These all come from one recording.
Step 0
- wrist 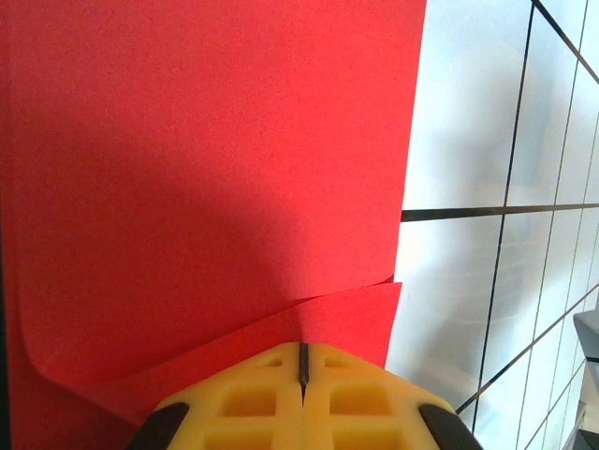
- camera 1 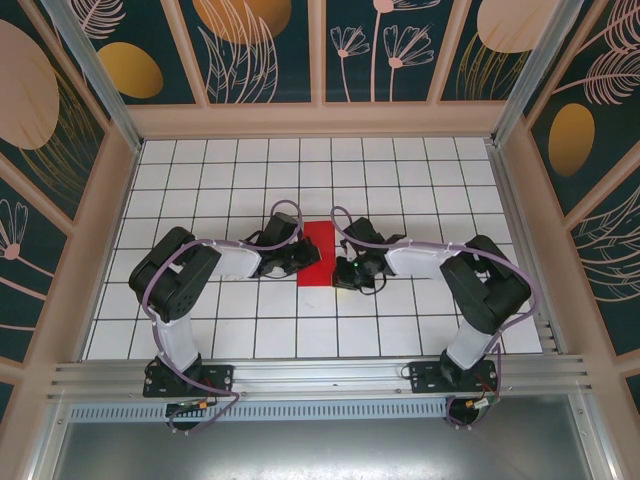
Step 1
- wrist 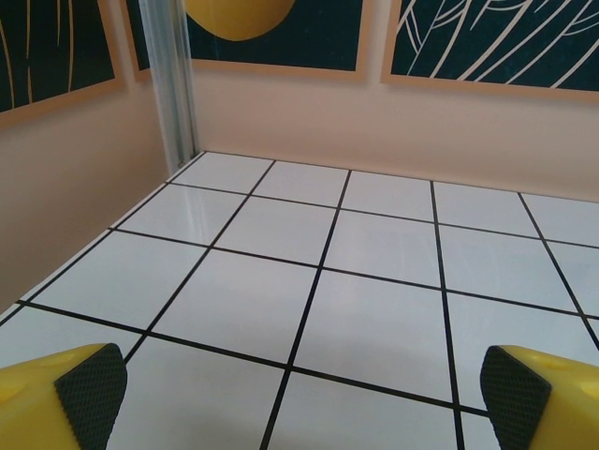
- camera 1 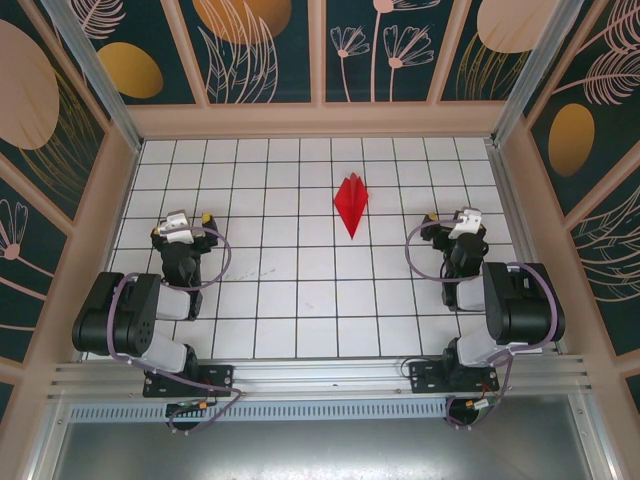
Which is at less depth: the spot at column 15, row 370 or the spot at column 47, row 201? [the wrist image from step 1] The spot at column 15, row 370
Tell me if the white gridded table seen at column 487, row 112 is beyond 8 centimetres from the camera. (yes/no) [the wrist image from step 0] Yes
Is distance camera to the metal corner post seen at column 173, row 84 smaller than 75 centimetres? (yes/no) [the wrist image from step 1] Yes
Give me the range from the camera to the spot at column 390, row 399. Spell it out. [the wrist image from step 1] Twenty-one centimetres
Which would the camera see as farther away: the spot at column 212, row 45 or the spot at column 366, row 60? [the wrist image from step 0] The spot at column 366, row 60
